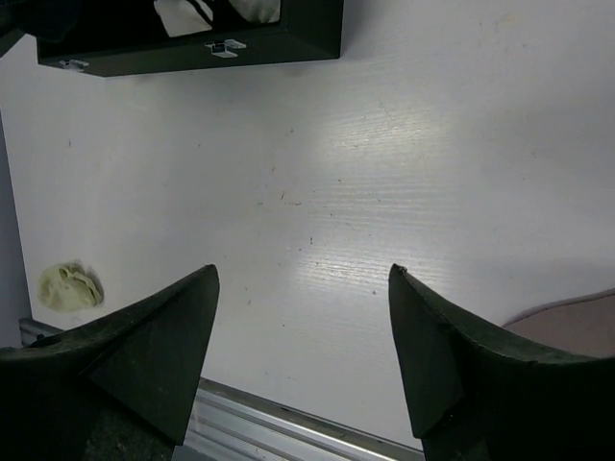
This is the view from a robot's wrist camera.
Query: Compute the norm of the vector from the surface at (461,223) to the surface at (376,43). (in meters)
Result: ~0.157 m
Query: What's the distance to the surface at (285,366) from the camera position (meters)?
Result: ~0.395 m
Query: Judging from the image, how far is the surface at (92,349) from the surface at (79,366) (meters)?
Result: ~0.007 m
Query: Work out how much farther the surface at (208,137) lies from the camera than the surface at (376,43) does. (in meters)
Result: ~0.110 m
Query: The surface at (208,137) is how far from the surface at (285,366) (meters)?
Result: ~0.258 m
Query: For the surface at (461,223) and the surface at (79,366), whose distance to the camera is larger?
Result: the surface at (461,223)
Query: If I'm looking through this camera, how far away is the surface at (92,349) (meters)?
Result: ~0.069 m
